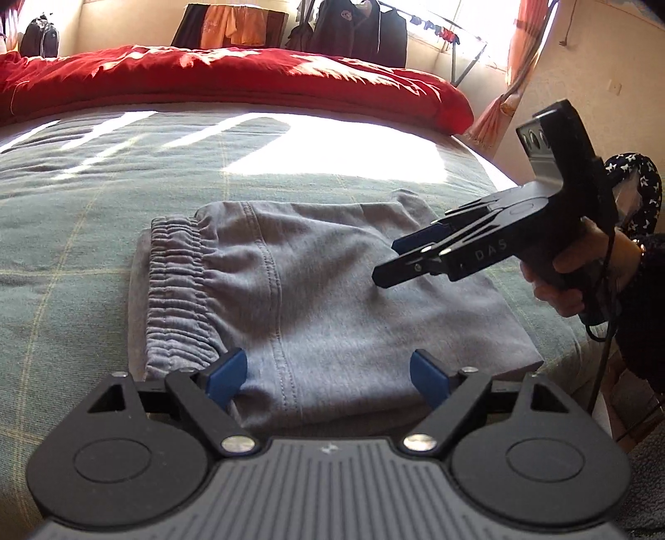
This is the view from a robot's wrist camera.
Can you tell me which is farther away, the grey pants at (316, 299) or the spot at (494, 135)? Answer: the spot at (494, 135)
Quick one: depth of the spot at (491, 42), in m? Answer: 1.611 m
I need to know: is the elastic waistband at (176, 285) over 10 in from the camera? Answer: nope
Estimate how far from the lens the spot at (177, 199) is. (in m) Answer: 0.305 m
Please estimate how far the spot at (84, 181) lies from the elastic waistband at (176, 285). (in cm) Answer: 28.6 cm
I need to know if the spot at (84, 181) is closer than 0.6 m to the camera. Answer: yep
